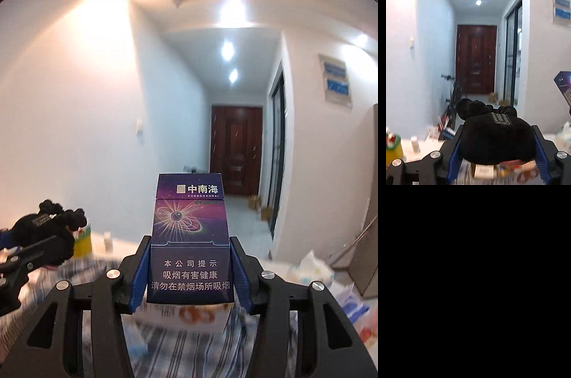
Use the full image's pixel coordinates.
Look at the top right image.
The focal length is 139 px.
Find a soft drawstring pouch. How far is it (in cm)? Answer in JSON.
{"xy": [496, 138], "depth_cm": 9.1}
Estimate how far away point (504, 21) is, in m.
3.150
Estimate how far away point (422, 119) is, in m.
1.467
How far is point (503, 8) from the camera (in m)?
3.006
